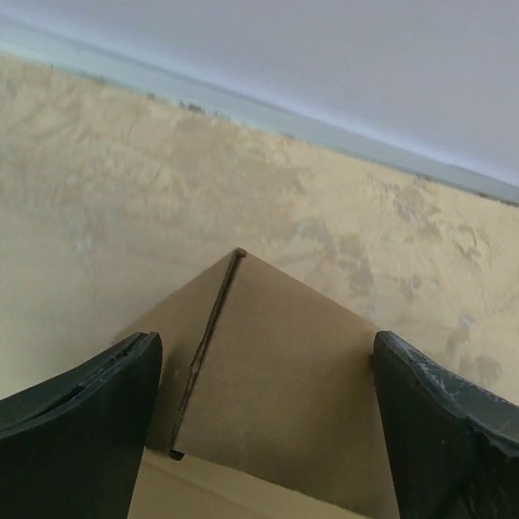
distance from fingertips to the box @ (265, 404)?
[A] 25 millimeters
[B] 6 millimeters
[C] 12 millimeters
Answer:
[A]
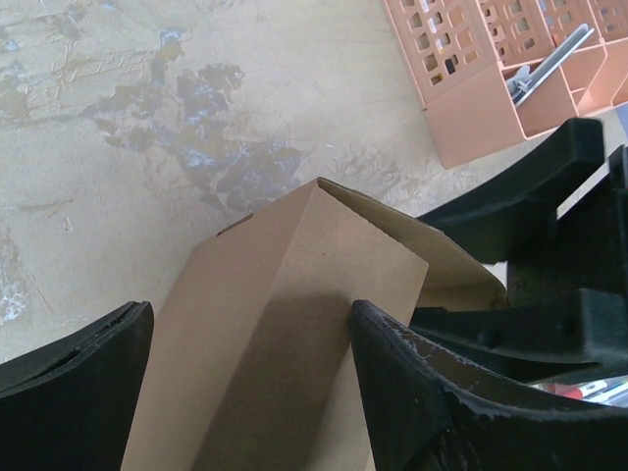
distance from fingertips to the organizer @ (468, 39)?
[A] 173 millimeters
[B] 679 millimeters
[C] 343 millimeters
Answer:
[C]
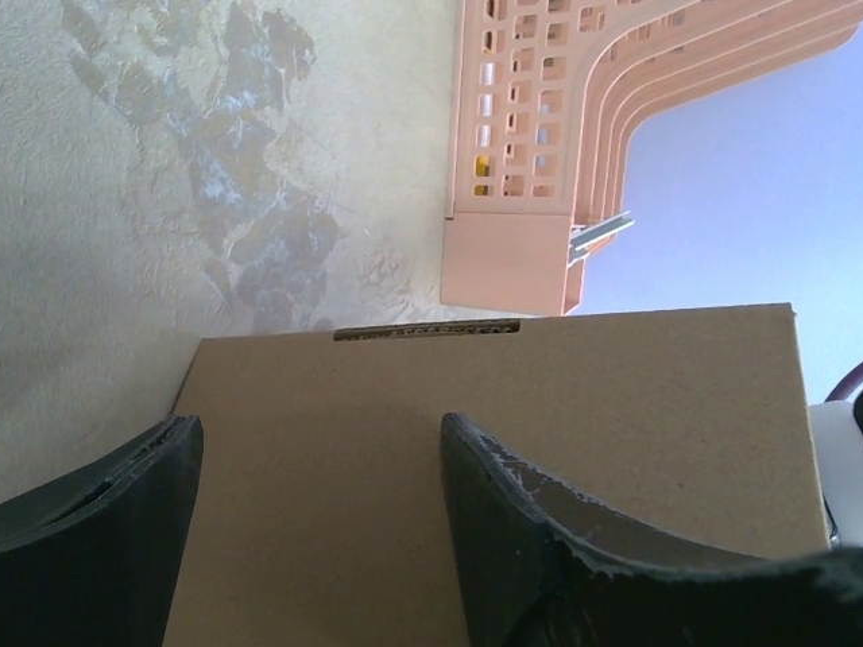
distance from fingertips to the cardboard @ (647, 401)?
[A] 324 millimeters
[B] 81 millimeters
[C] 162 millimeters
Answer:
[B]
